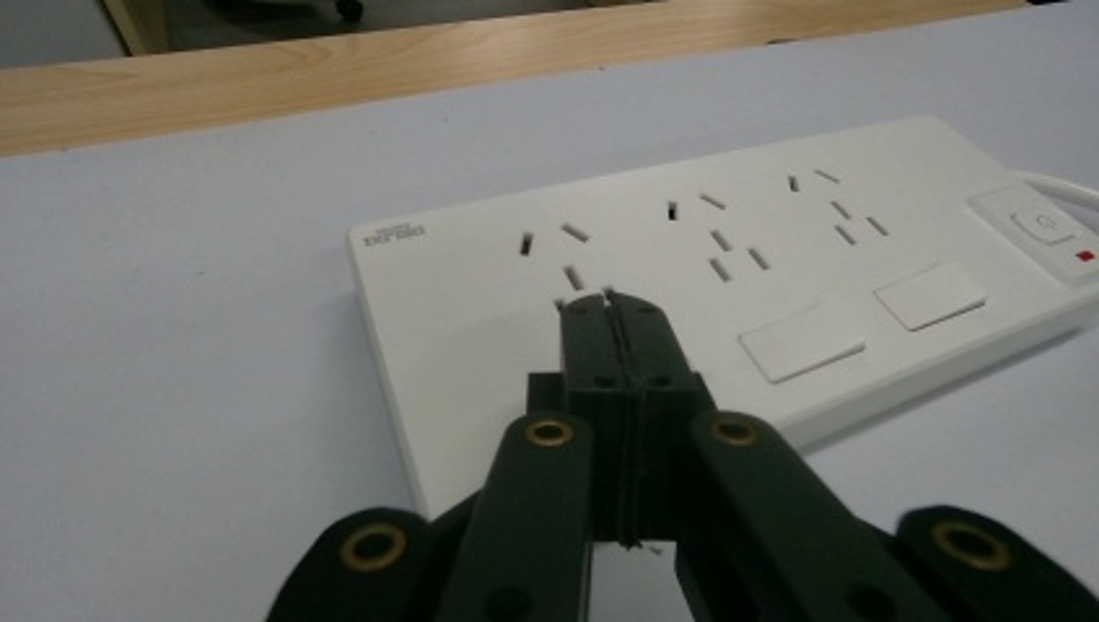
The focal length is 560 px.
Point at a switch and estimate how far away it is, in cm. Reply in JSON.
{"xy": [815, 338], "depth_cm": 13.5}
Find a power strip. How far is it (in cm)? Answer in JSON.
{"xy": [856, 265], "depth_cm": 15.2}
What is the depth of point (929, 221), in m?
0.167
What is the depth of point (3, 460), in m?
0.124
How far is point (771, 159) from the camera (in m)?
0.178
